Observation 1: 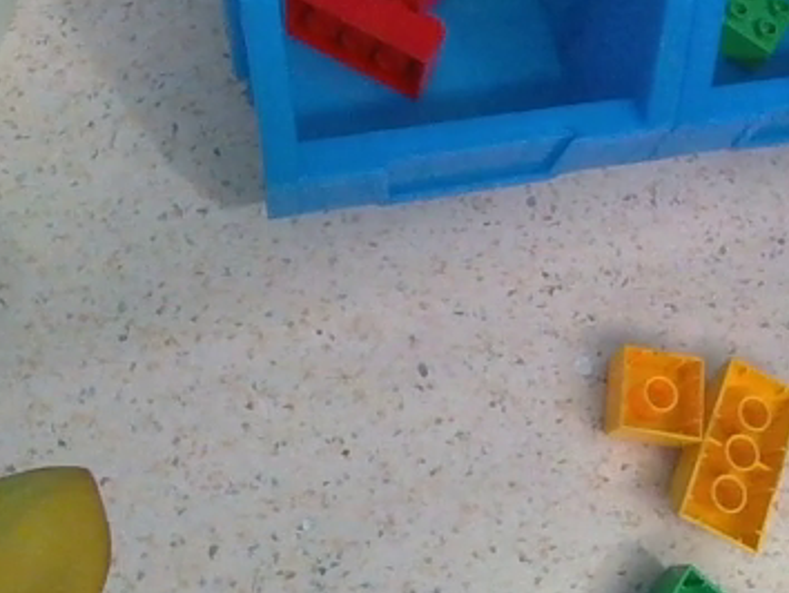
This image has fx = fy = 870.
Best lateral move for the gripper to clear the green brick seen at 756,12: left.
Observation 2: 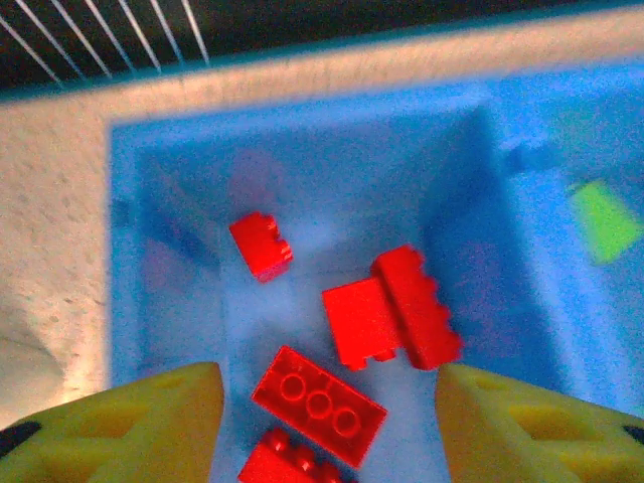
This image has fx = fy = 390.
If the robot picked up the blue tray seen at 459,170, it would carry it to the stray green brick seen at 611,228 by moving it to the right in the frame.
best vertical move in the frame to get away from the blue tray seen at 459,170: down
